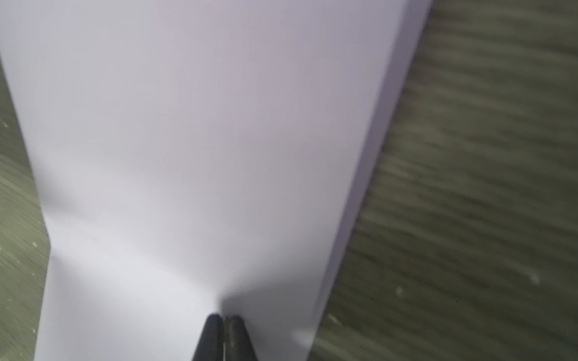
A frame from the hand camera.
[request] Of the two, the spot at pixel <62, 82> and the spot at pixel <564, 123>, which is closest to the camera? Format: JSON
[reply] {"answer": "spot at pixel <564, 123>"}
[request] Of the two, the spot at pixel <9, 183> and the spot at pixel <316, 239>, which is closest to the camera? Format: JSON
[reply] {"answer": "spot at pixel <316, 239>"}
[request] Of the two, the spot at pixel <146, 354> and the spot at pixel <87, 150>, which is closest to the camera? Format: JSON
[reply] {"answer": "spot at pixel <87, 150>"}
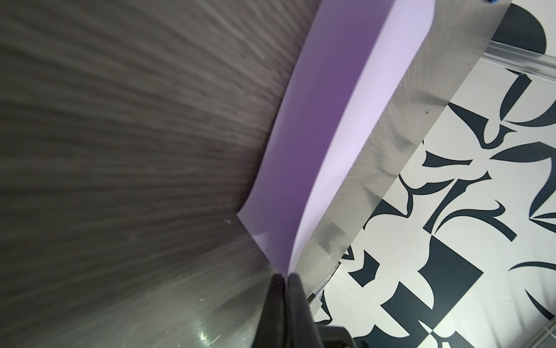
[request] Of the two, the spot at pixel <411, 333> and the spot at pixel <324, 286>, which is closest to the camera? Format: JSON
[reply] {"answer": "spot at pixel <411, 333>"}
[request] Of the two, the spot at pixel <488, 121> and the spot at pixel <151, 174>, which is closest to the camera? Format: JSON
[reply] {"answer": "spot at pixel <151, 174>"}
[request] Of the two, the spot at pixel <210, 311> and the spot at pixel <297, 52>, which is closest to the camera? Format: JSON
[reply] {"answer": "spot at pixel <297, 52>"}
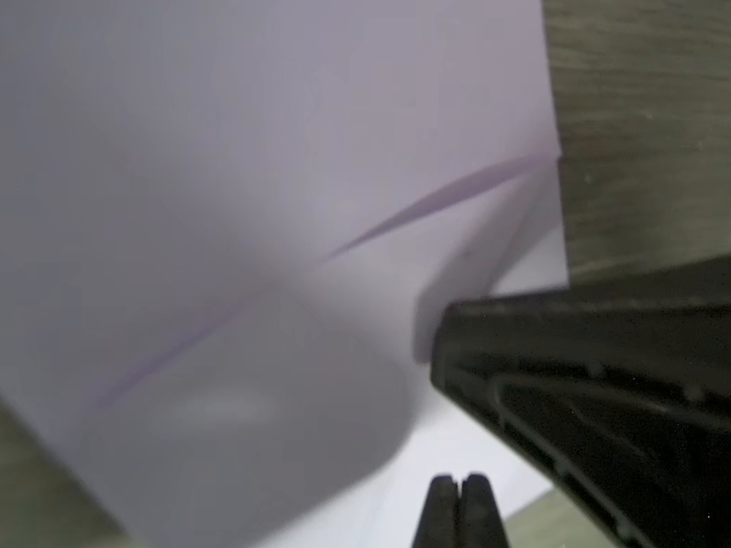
[request] Of the two, the spot at pixel <669, 224> and the spot at pixel <299, 370>, which is closest to the camera? Format: JSON
[reply] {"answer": "spot at pixel <299, 370>"}
[request] Of the two, the spot at pixel <323, 48> and the spot at pixel <342, 408>, which is closest to the camera? Format: JSON
[reply] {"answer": "spot at pixel <323, 48>"}
[request] Of the two, the spot at pixel <236, 478> and the spot at pixel <290, 115>, which is closest to the camera? Format: JSON
[reply] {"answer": "spot at pixel <290, 115>"}
